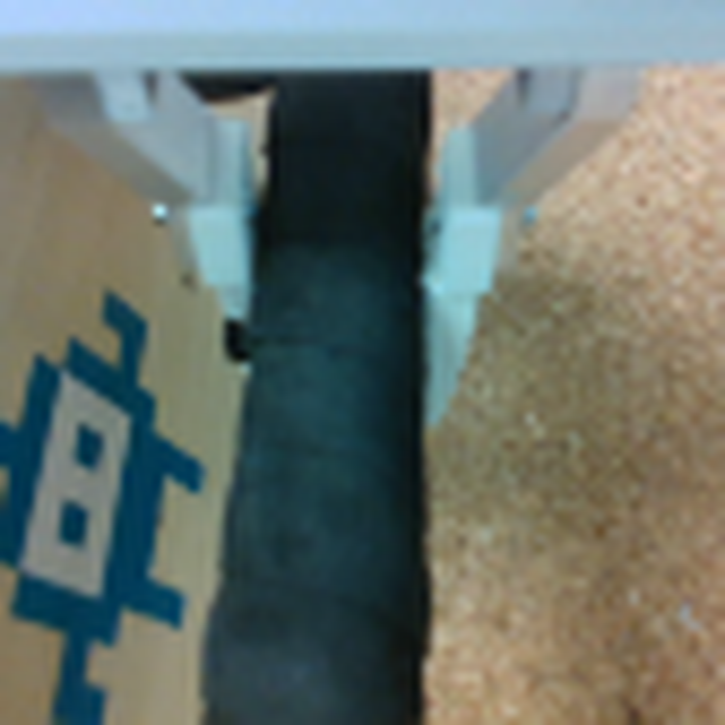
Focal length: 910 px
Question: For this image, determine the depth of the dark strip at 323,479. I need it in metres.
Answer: I'd say 0.126 m.

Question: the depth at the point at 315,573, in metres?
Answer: The depth is 0.121 m.

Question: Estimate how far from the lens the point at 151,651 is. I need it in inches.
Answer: 7.8 in.

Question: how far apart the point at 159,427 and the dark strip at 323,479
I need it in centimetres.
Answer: My estimate is 9.5 cm.

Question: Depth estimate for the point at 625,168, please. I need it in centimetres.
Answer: It's roughly 28.6 cm from the lens.

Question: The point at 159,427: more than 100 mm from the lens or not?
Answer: Yes

